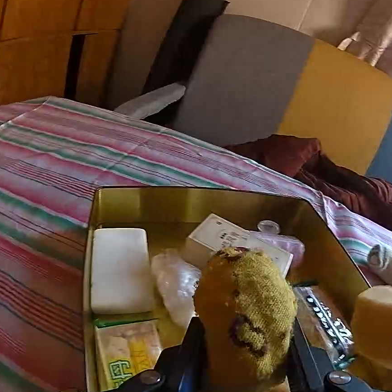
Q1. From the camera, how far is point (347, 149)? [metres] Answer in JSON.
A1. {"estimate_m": 0.920}

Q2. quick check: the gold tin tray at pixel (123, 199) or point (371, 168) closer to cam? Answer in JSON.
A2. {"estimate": "gold tin tray at pixel (123, 199)"}

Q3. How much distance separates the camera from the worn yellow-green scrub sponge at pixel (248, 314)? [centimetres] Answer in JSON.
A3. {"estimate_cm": 8.4}

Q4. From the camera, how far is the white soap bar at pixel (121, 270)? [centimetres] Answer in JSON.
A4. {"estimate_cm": 24.4}

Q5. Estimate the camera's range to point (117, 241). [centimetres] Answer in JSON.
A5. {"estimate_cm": 27.2}

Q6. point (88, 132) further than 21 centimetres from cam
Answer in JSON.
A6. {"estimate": true}

